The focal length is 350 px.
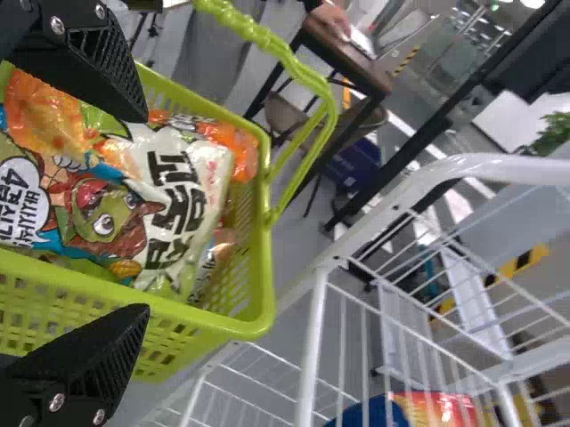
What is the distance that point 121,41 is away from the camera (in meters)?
0.12

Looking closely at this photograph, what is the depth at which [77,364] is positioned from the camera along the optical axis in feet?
0.35

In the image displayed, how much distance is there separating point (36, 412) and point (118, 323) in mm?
49

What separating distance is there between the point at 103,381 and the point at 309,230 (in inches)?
77.14

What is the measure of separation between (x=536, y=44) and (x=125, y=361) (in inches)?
71.80

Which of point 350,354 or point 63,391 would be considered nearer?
point 63,391

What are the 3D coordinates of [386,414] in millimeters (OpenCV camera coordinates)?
(91, 191, 326)

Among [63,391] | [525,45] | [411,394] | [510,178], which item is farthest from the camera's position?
[525,45]

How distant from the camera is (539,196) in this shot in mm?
1707

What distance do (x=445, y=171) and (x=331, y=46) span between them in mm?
904

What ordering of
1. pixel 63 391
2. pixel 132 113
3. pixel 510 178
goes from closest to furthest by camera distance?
pixel 63 391, pixel 132 113, pixel 510 178

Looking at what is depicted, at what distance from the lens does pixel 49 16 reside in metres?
0.09

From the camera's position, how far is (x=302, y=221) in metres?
2.08

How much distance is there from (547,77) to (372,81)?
86.0 centimetres

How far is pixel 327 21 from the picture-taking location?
1.15 meters

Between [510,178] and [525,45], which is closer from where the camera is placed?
[510,178]

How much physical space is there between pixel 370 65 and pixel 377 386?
54.80 inches

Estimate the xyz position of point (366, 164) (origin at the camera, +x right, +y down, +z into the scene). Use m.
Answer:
(0.549, -0.336, 2.489)

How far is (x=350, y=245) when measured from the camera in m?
0.32

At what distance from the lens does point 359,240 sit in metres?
0.31

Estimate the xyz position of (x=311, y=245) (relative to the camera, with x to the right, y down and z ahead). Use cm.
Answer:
(12.6, 19.1, 199.7)

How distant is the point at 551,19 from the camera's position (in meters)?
1.38

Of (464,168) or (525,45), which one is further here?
(525,45)
